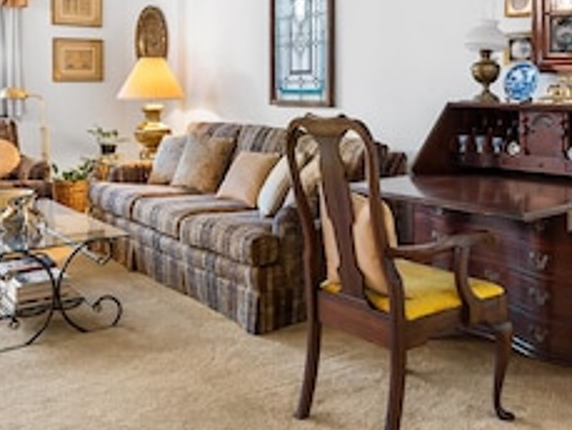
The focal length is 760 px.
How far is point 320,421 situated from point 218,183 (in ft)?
8.19

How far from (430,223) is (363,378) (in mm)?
720

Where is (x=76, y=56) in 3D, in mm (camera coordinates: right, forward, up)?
(-1863, 6861, 1436)

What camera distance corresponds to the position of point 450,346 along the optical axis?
3448mm

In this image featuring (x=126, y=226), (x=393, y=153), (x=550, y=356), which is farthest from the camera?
(x=126, y=226)

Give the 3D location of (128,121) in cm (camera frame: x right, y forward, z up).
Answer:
(-145, 720, 90)

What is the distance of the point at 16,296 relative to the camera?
12.4 feet

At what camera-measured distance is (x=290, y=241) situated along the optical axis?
148 inches

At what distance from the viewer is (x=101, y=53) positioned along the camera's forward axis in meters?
6.99

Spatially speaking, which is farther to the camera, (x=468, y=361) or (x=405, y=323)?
(x=468, y=361)

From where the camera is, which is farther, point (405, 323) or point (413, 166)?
point (413, 166)

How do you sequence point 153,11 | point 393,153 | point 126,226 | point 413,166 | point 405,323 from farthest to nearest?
point 153,11, point 126,226, point 393,153, point 413,166, point 405,323

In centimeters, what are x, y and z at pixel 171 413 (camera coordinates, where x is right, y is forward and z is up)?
(-39, 288, -68)

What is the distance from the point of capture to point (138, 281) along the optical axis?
4.65 meters

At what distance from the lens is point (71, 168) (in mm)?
6927

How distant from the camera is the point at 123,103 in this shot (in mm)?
7171

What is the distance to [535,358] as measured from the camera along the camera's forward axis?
3.05 m

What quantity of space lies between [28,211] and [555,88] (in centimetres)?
268

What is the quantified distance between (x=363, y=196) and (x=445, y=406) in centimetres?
83

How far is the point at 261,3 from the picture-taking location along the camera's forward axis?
546 centimetres

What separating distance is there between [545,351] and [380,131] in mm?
1900

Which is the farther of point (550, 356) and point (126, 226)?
point (126, 226)

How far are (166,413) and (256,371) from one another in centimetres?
48
